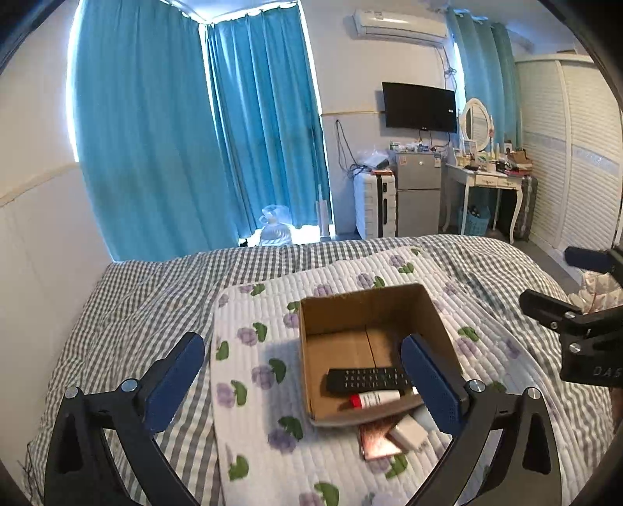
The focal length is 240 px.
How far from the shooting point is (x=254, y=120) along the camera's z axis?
1.920 m

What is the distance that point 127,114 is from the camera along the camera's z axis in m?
0.803

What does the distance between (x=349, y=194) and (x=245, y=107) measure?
1.303 m

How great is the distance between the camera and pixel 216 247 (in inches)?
71.98

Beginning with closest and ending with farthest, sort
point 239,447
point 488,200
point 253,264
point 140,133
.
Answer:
point 239,447 → point 253,264 → point 140,133 → point 488,200

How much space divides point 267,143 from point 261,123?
206 millimetres

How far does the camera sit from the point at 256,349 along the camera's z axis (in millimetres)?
430

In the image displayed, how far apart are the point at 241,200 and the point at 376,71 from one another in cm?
181.1

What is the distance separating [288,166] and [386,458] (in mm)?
2252

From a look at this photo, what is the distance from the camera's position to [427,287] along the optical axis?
1.649ft

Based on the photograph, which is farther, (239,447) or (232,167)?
(232,167)

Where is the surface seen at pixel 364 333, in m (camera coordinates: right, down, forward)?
(0.121, 0.131, 0.440)

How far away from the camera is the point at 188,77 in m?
1.269

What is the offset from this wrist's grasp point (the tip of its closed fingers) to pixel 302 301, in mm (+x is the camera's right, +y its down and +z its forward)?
(1, 22, 250)

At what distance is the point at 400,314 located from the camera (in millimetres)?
438

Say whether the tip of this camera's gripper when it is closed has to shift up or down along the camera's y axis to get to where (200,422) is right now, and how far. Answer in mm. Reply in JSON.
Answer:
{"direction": "down", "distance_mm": 176}

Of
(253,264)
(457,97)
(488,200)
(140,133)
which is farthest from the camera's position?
(488,200)

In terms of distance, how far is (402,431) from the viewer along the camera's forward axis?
269 millimetres

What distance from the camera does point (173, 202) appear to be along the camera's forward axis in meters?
1.271

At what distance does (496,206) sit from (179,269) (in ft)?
9.162

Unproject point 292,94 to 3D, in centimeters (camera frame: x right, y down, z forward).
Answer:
(-8.6, -156.1, 177.4)

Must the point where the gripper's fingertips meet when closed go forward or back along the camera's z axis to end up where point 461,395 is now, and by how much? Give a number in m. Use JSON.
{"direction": "back", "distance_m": 0.072}

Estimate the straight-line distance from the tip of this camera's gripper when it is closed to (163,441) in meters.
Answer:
0.262

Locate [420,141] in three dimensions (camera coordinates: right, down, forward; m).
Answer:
(1.090, -1.150, 1.800)

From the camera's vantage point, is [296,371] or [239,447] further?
[296,371]

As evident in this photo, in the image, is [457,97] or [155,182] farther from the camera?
[457,97]

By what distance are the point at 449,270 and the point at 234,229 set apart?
2.021 metres
